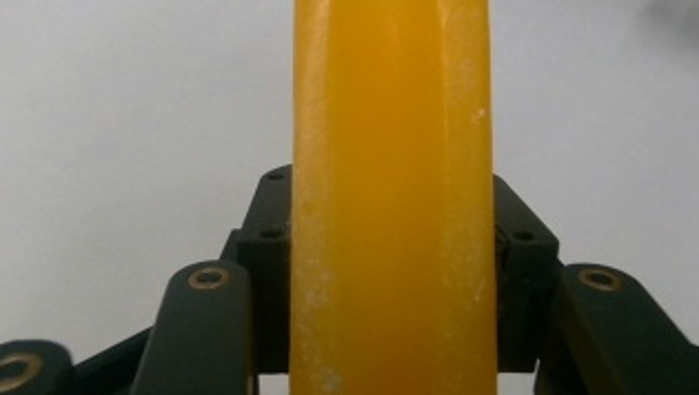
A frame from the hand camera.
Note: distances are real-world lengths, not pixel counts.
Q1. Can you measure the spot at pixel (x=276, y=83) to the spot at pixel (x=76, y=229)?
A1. 10.4 centimetres.

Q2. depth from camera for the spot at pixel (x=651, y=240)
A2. 20.9 centimetres.

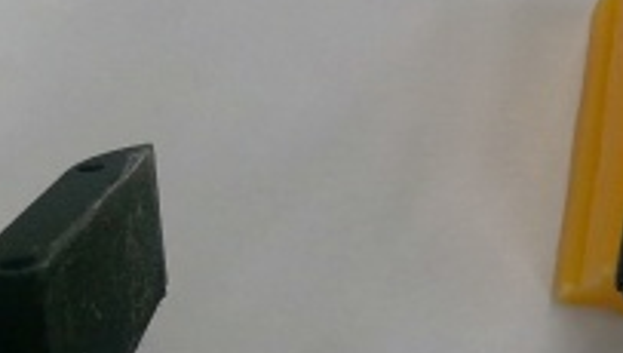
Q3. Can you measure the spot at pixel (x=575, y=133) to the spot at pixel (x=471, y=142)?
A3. 3.4 centimetres.

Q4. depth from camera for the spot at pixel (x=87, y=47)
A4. 23.2 centimetres.

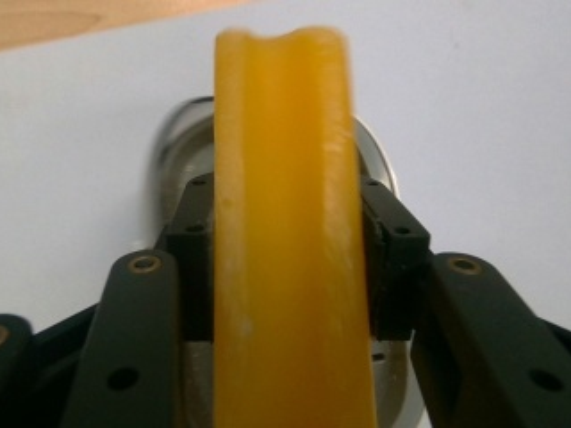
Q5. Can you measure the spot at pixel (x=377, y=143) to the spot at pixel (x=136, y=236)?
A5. 12.3 centimetres.

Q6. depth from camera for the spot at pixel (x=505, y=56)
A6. 22.9 centimetres.

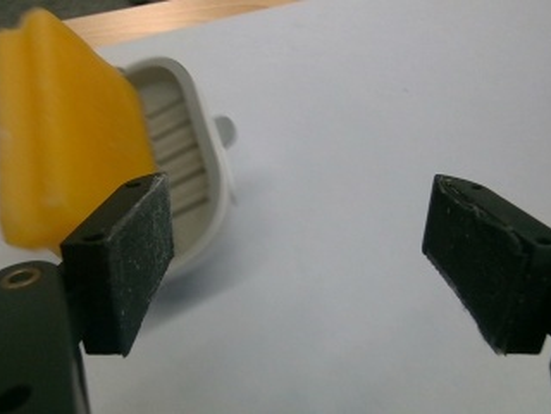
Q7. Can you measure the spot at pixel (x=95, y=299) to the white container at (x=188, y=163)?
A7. 13.3 centimetres.

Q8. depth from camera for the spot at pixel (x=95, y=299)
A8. 7.5 centimetres.

